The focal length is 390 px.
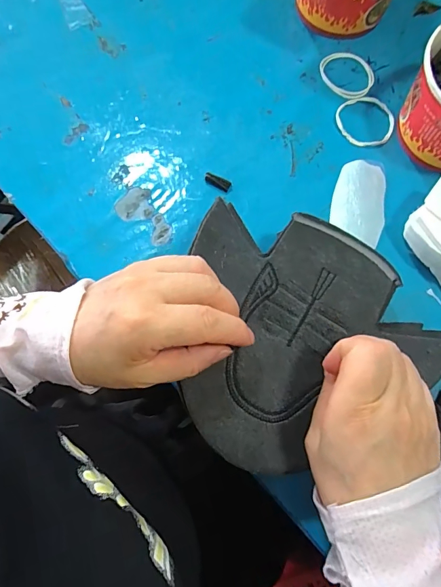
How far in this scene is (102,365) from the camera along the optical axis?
0.22 meters

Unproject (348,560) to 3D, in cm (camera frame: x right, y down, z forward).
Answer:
(6.6, 13.8, 20.0)

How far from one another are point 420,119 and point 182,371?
0.30 metres

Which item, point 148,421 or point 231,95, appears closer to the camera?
point 231,95

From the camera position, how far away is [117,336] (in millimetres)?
213

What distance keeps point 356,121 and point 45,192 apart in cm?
31.5

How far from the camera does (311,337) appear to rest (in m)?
0.28

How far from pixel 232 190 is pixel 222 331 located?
19.0cm

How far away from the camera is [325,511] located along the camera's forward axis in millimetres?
210

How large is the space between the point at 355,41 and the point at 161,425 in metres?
0.48

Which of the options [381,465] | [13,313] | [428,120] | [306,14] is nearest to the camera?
[381,465]

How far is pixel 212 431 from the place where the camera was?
0.869 ft

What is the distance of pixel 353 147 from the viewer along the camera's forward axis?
1.261ft

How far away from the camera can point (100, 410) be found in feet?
1.41

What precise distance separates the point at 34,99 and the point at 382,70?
361 mm

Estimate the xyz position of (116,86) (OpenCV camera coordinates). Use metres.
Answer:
(-0.108, -0.216, 0.404)

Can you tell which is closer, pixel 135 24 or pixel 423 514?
pixel 423 514

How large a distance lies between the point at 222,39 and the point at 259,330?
33.0 cm

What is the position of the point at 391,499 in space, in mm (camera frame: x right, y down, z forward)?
(89, 107, 201)

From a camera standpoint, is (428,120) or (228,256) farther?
(428,120)

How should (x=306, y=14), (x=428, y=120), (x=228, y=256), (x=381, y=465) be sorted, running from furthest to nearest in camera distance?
(x=306, y=14) → (x=428, y=120) → (x=228, y=256) → (x=381, y=465)

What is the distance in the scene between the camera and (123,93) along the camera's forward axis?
40.1 centimetres

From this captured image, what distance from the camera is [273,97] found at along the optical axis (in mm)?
399
